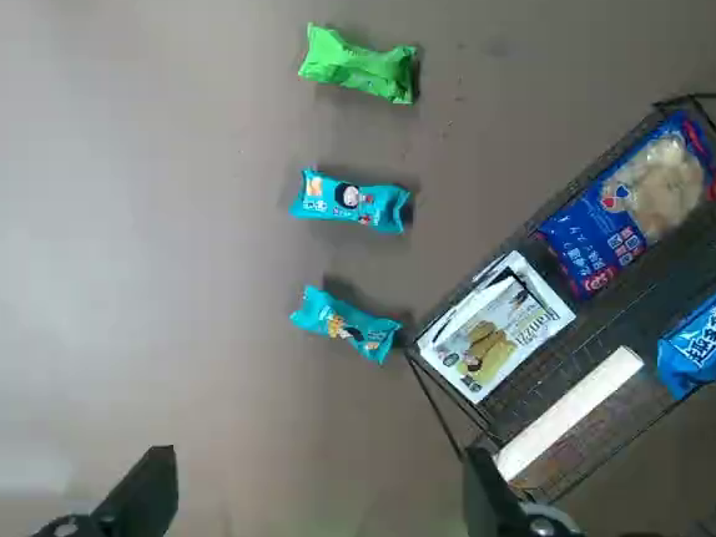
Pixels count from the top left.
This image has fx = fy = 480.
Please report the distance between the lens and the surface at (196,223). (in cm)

Estimated at 57.5 cm.

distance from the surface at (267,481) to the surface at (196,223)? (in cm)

approx 35.3 cm

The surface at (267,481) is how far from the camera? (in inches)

I'd estimate 25.0 in.

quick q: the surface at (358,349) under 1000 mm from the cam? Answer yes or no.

Yes

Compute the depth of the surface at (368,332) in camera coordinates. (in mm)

I'd estimate 555 mm.

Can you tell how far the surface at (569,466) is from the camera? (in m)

Roughly 0.452 m from the viewpoint.

